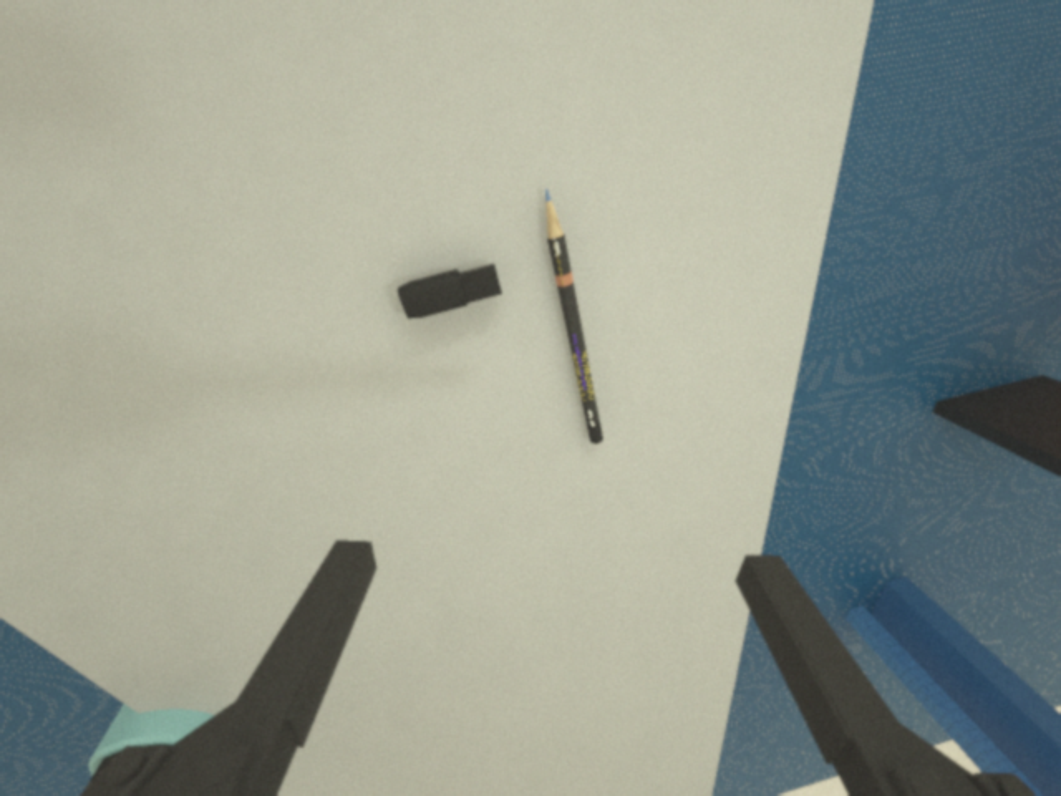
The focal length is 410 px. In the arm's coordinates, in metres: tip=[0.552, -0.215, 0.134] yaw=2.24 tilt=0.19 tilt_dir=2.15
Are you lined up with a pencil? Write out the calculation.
Pencil: pixel (572, 320)
Spot straight below the gripper: (503, 366)
Offset right in the picture ≈ 0.035 m
Offset up in the picture ≈ 0.028 m
Picture right, in the arm's axes = (cos(yaw), sin(yaw)) = (cos(2.24), sin(2.24)) = (-0.620, 0.784)
Picture up, in the arm's axes = (-sin(yaw), cos(yaw)) = (-0.784, -0.620)
Move = offset right × picture right + offset up × picture up = 0.035 × (-0.620, 0.784) + 0.028 × (-0.784, -0.620) = (-0.044, 0.010) m
Target = tip + move = (0.552, -0.215) + (-0.044, 0.010) = (0.508, -0.205) m
Length of the move = √((-0.044)² + 0.010²) = 0.045 m
Lined up (within 0.02 m)? 0.045 ≥ 0.02, so no
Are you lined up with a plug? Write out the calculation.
Plug: pixel (448, 291)
Spot straight below the gripper: (503, 366)
Offset right in the picture ≈ -0.027 m
Offset up in the picture ≈ 0.045 m
Picture right, in the arm's axes = (cos(yaw), sin(yaw)) = (cos(2.24), sin(2.24)) = (-0.620, 0.784)
Picture up, in the arm's axes = (-sin(yaw), cos(yaw)) = (-0.784, -0.620)
Move = offset right × picture right + offset up × picture up = -0.027 × (-0.620, 0.784) + 0.045 × (-0.784, -0.620) = (-0.019, -0.049) m
Target = tip + move = (0.552, -0.215) + (-0.019, -0.049) = (0.533, -0.264) m
Length of the move = √((-0.019)² + (-0.049)²) = 0.053 m
Lined up (within 0.02 m)? 0.053 ≥ 0.02, so no
